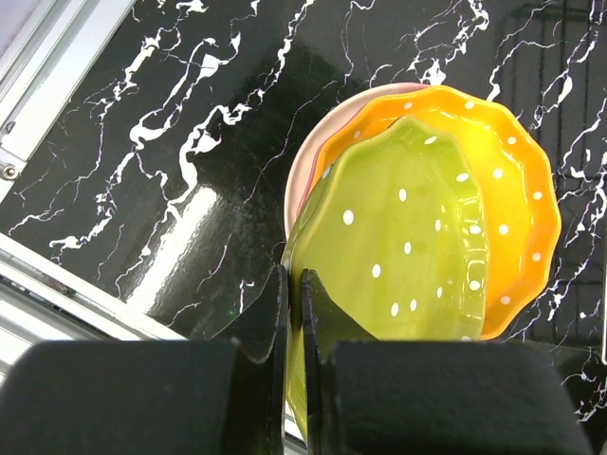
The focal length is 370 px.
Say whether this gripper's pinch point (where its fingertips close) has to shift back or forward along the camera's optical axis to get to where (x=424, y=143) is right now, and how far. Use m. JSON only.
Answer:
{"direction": "forward", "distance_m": 0.060}

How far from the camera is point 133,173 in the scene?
0.947 feet

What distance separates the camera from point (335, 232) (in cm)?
16.9

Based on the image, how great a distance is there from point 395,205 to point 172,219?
0.588 feet

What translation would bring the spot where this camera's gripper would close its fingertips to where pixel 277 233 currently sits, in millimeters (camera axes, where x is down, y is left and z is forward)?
(-17, 21, 155)

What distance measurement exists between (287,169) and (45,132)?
0.619 feet

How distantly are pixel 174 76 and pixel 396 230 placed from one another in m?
0.21

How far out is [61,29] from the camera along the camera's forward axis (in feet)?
0.94

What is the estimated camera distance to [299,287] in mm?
136

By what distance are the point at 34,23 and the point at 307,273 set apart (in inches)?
12.29

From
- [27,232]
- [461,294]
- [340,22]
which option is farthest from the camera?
[340,22]

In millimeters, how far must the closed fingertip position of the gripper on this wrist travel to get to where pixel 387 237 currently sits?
71

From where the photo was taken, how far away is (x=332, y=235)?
6.57 inches

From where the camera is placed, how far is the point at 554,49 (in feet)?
1.09

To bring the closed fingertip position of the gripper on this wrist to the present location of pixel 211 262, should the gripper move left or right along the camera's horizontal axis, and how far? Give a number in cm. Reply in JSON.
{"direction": "left", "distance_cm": 7.4}

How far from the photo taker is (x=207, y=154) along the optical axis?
29.5 cm

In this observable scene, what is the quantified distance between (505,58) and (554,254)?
184mm

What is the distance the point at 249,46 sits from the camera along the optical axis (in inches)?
11.73

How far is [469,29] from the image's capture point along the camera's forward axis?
32.2 centimetres

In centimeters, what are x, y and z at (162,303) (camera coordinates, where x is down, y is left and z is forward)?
(5.8, 11.3, 29.4)

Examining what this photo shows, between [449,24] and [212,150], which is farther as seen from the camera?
[449,24]

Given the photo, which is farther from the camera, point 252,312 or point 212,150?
point 212,150

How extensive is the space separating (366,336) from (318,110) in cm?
25.7

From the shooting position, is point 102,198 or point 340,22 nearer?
point 102,198

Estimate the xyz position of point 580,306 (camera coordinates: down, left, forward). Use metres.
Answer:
(0.071, -0.258, 0.342)

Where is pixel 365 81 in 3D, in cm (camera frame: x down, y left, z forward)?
(-12.7, -5.1, 31.1)

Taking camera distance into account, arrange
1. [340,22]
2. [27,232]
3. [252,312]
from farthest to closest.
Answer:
[340,22] → [27,232] → [252,312]
